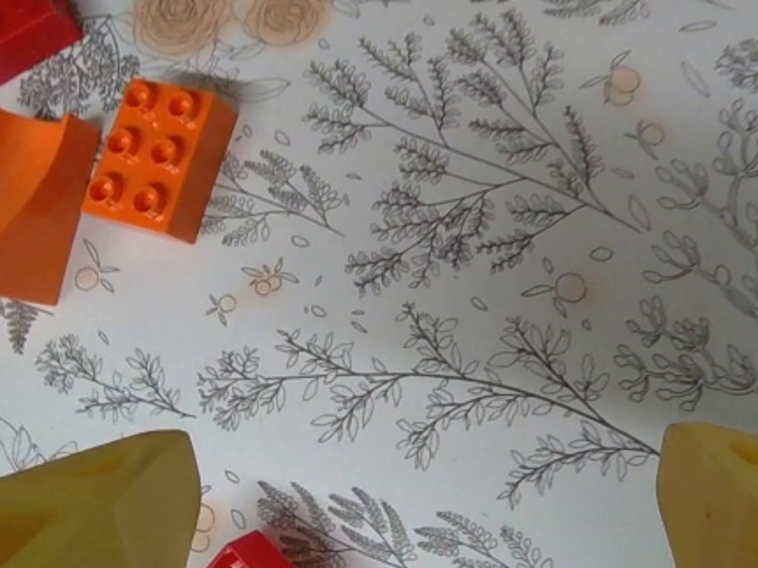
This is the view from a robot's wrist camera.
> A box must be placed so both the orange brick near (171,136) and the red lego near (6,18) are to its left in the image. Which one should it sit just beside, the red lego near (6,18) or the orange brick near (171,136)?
The orange brick
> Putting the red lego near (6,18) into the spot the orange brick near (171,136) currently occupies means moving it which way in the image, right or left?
Right
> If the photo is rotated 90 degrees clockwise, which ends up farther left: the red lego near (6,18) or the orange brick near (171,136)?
The orange brick
